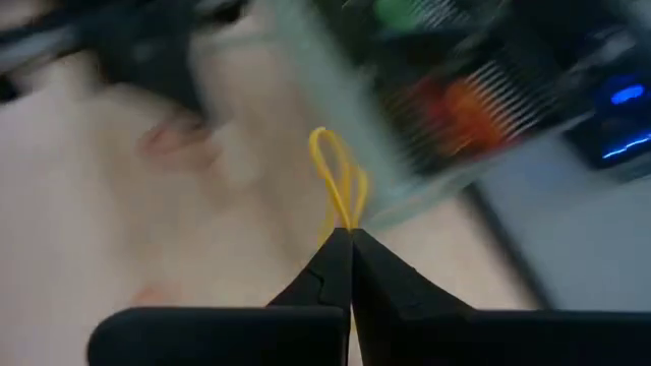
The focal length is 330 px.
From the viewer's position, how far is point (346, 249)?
3.44 inches

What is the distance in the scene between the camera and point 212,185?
0.354 metres

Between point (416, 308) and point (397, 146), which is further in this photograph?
point (397, 146)

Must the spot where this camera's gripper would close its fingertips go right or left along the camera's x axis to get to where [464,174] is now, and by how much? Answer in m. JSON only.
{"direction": "right", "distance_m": 0.106}

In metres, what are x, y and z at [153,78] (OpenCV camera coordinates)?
(-0.096, -0.060, 0.184)

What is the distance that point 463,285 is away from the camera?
0.401 meters

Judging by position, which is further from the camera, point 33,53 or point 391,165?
point 391,165

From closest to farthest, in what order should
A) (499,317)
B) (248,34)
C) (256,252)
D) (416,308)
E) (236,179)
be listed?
(499,317) < (416,308) < (256,252) < (236,179) < (248,34)

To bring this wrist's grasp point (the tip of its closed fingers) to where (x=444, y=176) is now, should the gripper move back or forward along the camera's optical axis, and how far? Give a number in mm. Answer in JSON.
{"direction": "forward", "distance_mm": 148}

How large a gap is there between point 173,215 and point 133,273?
64 mm

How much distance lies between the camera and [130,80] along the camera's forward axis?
192 mm

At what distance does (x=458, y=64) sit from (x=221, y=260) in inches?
11.72

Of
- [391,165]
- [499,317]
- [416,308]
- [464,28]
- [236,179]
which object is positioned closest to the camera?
[499,317]

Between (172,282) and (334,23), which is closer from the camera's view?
(334,23)

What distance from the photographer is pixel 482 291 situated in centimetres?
40.7

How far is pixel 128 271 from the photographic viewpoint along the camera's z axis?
0.968 ft

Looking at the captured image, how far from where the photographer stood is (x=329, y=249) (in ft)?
0.286

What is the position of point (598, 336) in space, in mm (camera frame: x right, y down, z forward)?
(29, 16, 35)

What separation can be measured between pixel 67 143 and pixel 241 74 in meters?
0.208

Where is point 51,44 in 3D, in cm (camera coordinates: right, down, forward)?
(-14.1, -7.4, 17.0)

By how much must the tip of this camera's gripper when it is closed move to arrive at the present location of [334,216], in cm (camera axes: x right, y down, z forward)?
(0.3, 1.7, 27.5)

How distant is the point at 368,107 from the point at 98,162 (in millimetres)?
271

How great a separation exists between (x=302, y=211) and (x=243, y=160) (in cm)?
9.0

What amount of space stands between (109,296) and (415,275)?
304 mm

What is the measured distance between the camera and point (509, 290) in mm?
419

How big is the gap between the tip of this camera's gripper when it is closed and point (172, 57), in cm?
15.3

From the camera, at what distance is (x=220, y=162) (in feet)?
1.206
